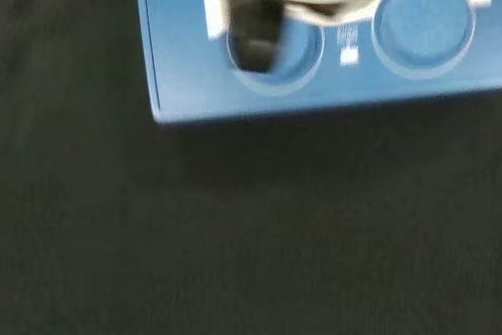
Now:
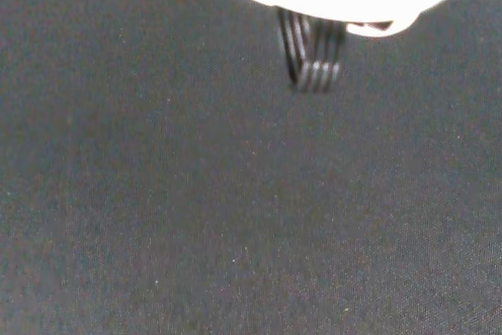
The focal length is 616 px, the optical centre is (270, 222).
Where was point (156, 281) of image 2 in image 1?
out of view
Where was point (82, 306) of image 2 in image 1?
out of view
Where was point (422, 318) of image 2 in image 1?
out of view
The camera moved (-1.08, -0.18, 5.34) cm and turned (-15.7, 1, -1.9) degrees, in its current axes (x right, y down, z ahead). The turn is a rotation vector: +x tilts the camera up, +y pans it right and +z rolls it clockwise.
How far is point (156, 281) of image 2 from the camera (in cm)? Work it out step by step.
In image 1: out of view, so can't triangulate
Depth by eye ≈ 22.9 cm
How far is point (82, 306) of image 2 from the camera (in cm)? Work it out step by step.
In image 1: out of view, so can't triangulate
Depth by eye ≈ 23.1 cm
